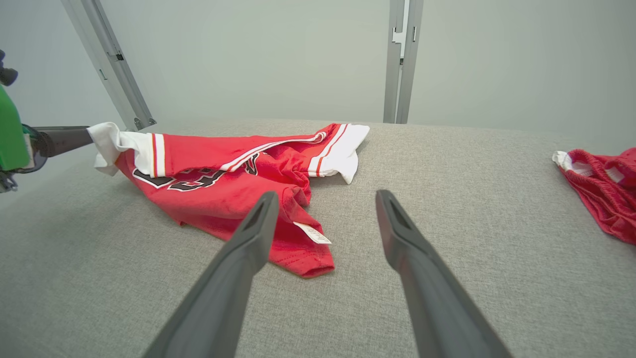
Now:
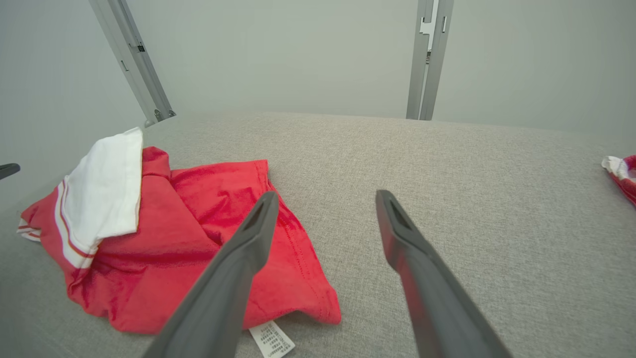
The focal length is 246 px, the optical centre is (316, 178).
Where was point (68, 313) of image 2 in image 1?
[57, 316]
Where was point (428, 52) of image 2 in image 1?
[401, 59]
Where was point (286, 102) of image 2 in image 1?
[268, 108]
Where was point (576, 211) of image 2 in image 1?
[526, 200]
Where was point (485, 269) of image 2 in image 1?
[444, 253]
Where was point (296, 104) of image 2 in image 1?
[278, 110]
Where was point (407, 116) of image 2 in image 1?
[384, 119]
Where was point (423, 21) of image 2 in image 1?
[395, 30]
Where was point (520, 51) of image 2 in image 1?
[484, 57]
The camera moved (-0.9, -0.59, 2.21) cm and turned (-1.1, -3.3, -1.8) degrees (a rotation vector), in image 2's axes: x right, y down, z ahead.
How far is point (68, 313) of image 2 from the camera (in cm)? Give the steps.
In image 1: (57, 316)
Lens distortion: too large to triangulate
Depth by eye ≈ 22.1 cm
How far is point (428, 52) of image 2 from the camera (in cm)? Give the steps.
In image 1: (401, 59)
Lens distortion: small
Without the rotation = (401, 59) rotated by (1.1, 3.3, 1.8) degrees = (422, 53)
Shift in x = 422 - 428 = -6 px, too small to triangulate
Depth by eye ≈ 63.1 cm
